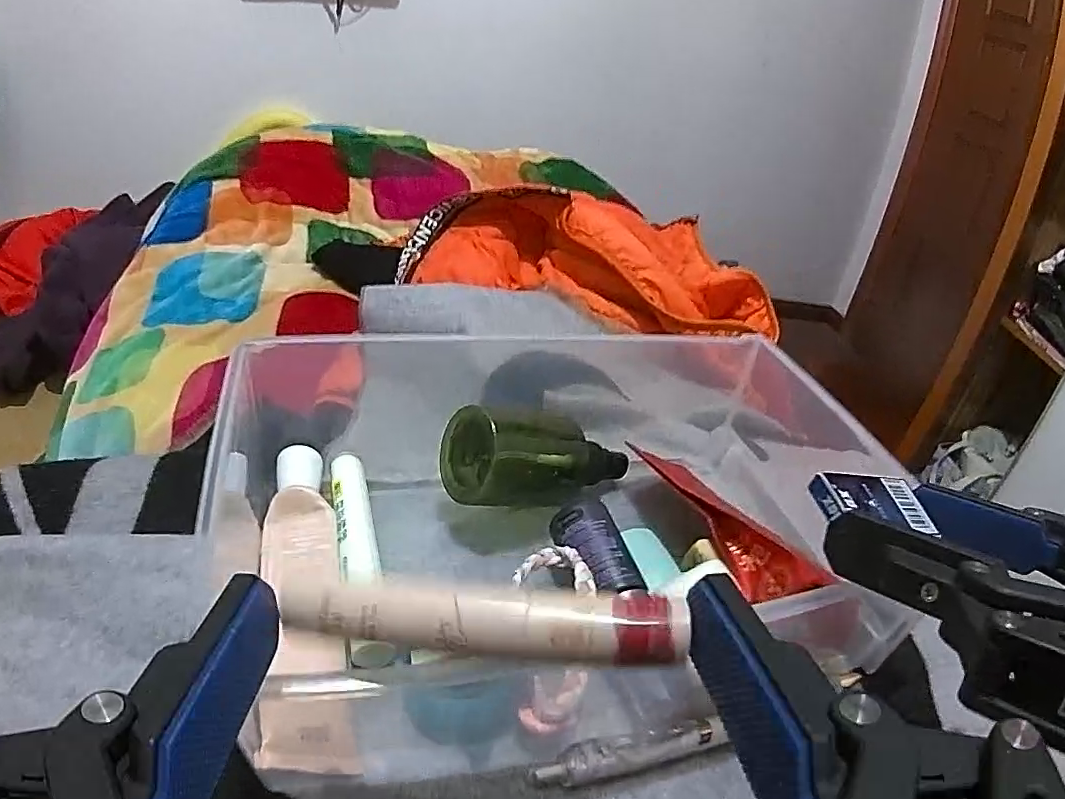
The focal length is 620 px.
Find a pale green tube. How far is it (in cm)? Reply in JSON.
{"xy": [359, 520], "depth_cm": 24.3}
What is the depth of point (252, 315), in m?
0.58
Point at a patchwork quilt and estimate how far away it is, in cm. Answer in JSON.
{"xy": [284, 225], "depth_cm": 70.3}
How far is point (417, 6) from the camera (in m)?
1.36
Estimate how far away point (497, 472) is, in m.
0.25
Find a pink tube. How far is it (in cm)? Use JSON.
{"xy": [299, 535], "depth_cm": 23.5}
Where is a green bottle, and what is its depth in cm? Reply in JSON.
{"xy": [524, 455], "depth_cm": 25.3}
